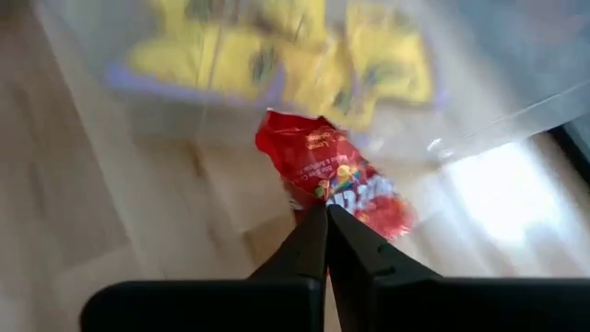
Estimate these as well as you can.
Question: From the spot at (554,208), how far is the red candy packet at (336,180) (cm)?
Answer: around 21.7 cm

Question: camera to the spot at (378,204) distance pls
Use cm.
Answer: around 13.0 cm

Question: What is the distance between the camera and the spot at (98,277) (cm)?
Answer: around 12.4 cm

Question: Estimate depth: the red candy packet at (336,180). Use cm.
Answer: around 11.9 cm

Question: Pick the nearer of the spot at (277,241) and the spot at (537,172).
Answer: the spot at (277,241)

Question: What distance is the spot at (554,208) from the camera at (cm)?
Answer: around 23.1 cm

